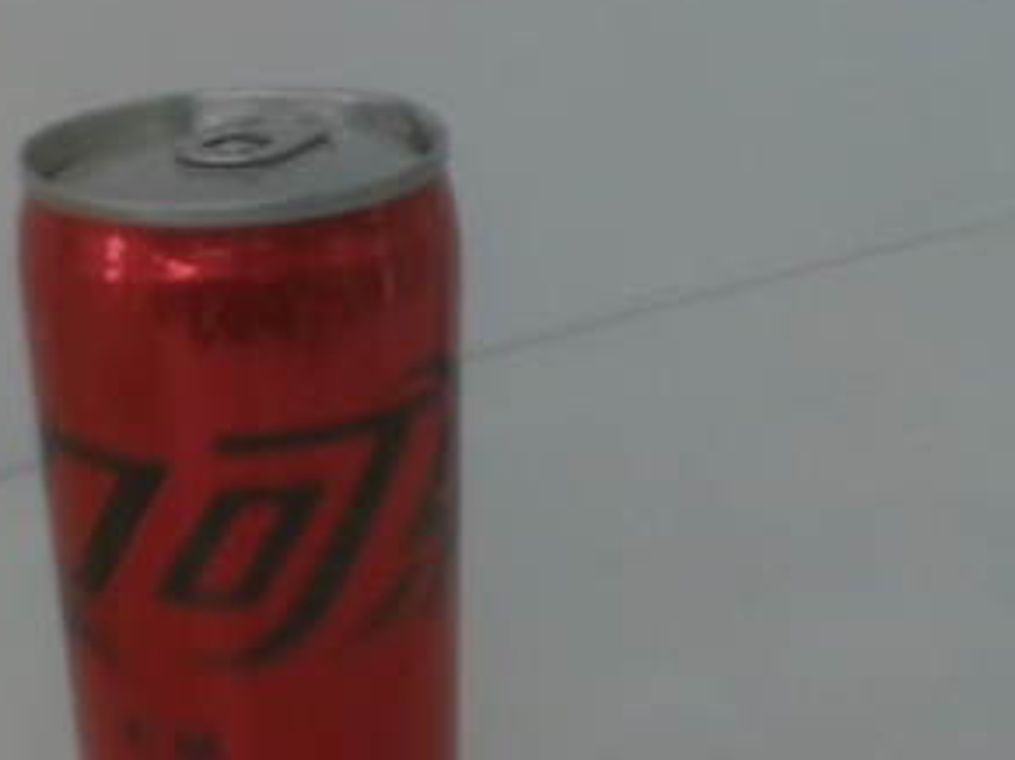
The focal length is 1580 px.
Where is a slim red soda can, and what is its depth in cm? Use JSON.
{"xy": [236, 215], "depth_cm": 16.5}
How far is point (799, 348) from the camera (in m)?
0.545
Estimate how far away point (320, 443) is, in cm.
17.8
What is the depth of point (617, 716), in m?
0.353
